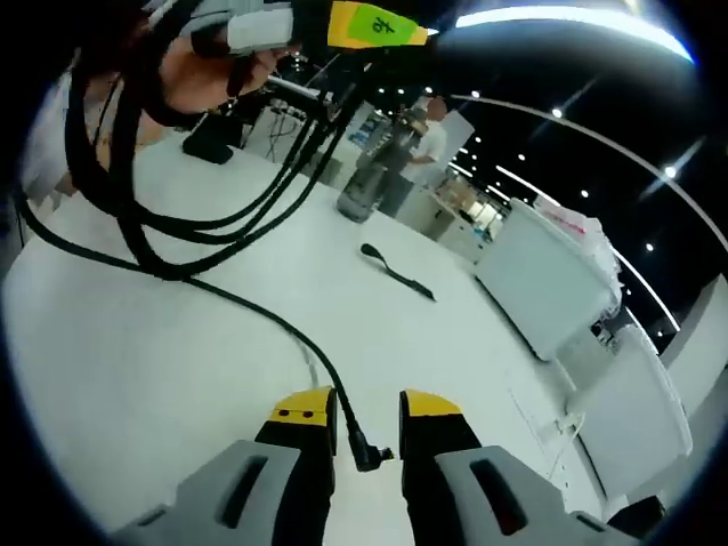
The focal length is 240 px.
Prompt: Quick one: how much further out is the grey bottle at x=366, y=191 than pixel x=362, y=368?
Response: 23.7 cm

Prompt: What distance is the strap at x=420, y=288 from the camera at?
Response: 36.9 cm

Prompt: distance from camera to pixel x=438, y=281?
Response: 46.5 cm

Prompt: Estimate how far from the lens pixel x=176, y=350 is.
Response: 10.6 cm

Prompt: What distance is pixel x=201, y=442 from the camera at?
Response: 7.8 cm

